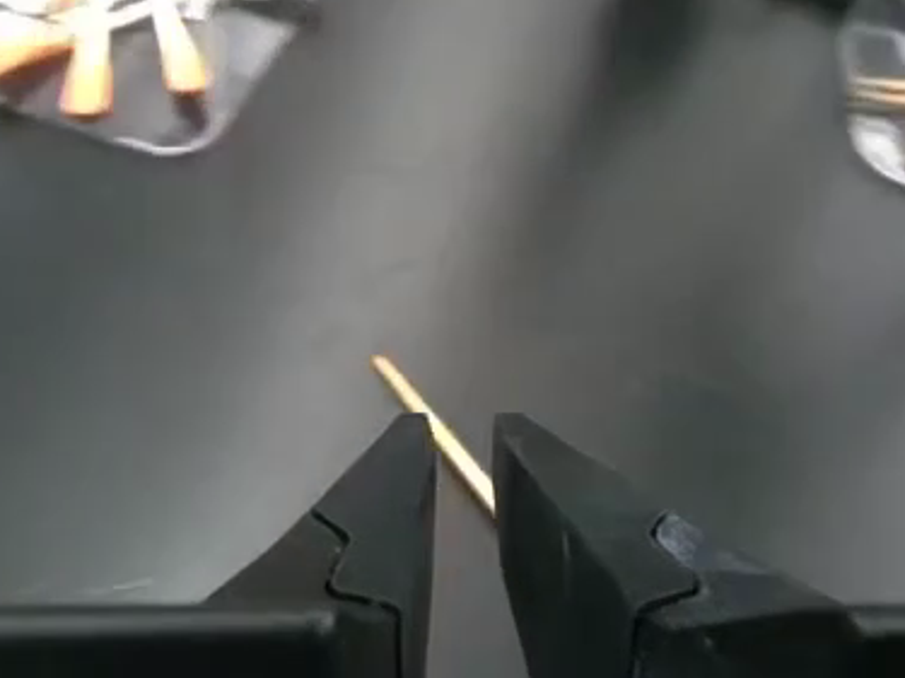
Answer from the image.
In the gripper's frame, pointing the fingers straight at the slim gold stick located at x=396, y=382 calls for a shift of 1 centimeter left and 8 centimeters down.
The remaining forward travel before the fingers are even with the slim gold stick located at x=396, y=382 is 19 centimeters.
